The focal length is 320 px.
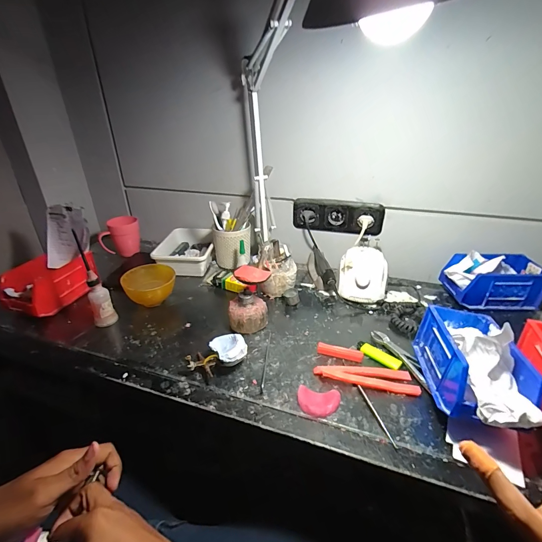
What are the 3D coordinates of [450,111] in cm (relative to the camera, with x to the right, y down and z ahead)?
(37.0, -32.9, 66.0)

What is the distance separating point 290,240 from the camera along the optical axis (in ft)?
2.808

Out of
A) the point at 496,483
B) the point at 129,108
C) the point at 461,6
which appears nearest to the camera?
the point at 496,483

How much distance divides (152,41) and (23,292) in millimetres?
629

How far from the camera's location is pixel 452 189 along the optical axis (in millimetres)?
740

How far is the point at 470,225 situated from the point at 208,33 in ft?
2.408

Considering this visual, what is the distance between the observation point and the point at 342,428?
0.441 m

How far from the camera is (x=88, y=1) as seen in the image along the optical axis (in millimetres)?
546

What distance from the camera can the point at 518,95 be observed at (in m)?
0.617

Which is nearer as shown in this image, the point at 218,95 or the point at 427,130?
the point at 427,130

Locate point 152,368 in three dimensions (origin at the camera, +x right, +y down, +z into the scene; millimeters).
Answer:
(-201, 166, 530)

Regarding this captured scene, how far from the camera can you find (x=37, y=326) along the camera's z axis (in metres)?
0.617

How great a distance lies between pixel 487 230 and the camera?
0.714 metres

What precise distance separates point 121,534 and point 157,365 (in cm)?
26.1

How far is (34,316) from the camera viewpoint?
24.61 inches

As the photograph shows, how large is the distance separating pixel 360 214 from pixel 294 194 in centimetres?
17.8

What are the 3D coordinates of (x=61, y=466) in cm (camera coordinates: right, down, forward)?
(-22.7, 21.2, 33.8)

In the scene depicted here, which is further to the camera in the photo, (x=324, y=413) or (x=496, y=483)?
(x=324, y=413)

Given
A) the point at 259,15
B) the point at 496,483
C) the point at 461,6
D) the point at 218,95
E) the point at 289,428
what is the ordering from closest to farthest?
1. the point at 496,483
2. the point at 289,428
3. the point at 461,6
4. the point at 259,15
5. the point at 218,95

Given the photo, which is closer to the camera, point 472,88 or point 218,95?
point 472,88

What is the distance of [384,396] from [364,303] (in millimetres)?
232

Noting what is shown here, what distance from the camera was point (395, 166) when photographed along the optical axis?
755mm

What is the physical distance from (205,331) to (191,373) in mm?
107
